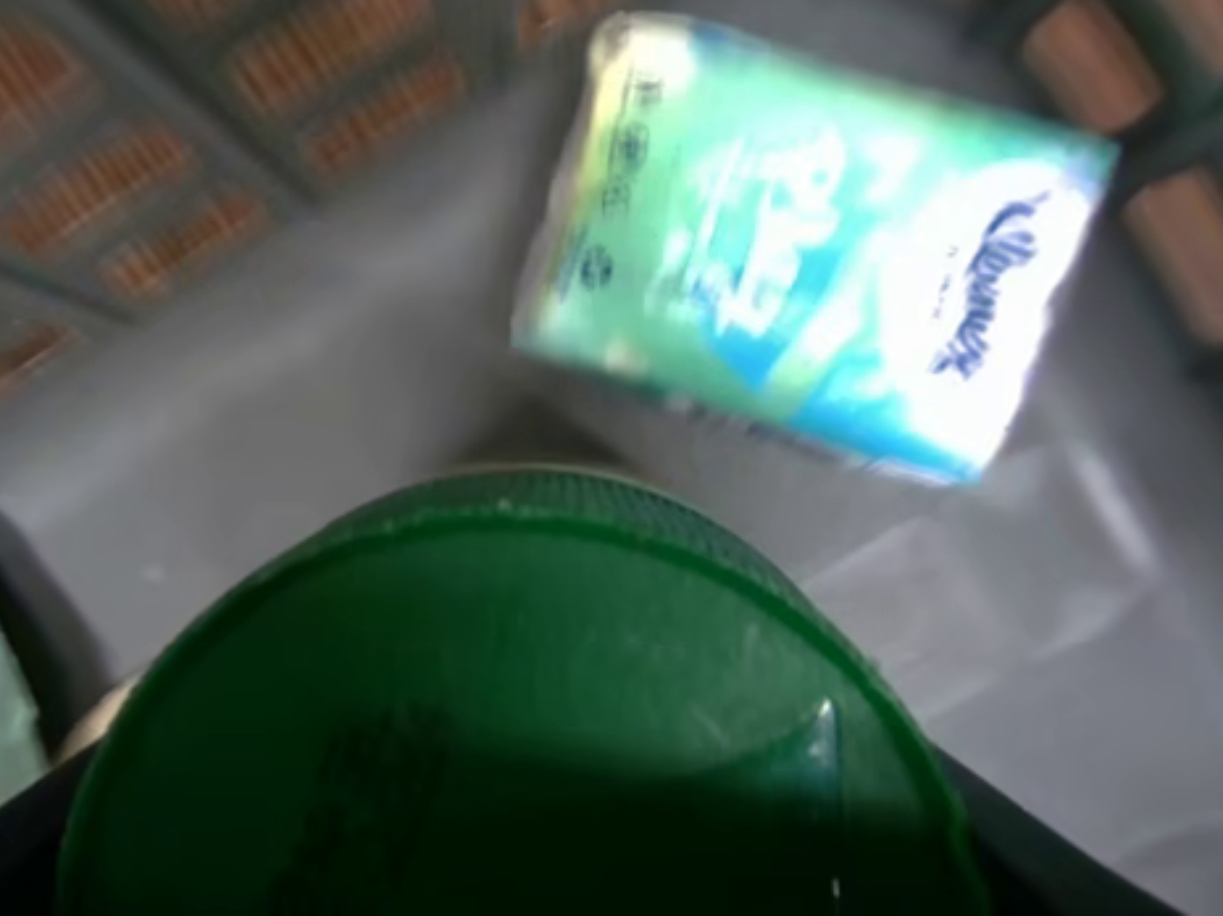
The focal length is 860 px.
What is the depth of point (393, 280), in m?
0.151
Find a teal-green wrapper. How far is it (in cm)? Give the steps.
Pixel: (808, 246)
Opposite edges: (561, 176), (1046, 318)
Size in the image = sqrt((1046 - 561)**2 + (318 - 176)**2) = 505 px
True size ~ 7.3 cm
Depth = focal length * true size / size in the image = 860 * 7.3 / 505 = 12.4 cm
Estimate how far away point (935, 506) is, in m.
0.151
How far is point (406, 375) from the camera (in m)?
0.153
